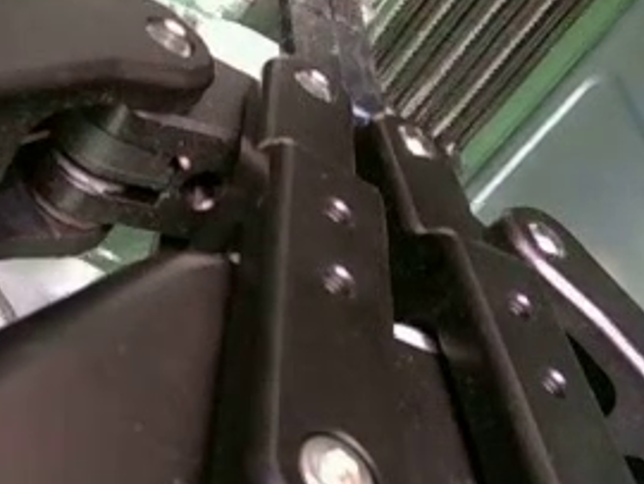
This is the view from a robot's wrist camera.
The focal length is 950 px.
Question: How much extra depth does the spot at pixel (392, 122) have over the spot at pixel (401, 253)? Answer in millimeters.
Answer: approximately 20 mm

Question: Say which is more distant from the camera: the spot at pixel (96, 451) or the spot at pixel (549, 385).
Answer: the spot at pixel (549, 385)

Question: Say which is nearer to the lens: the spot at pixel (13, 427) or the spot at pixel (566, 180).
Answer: the spot at pixel (13, 427)

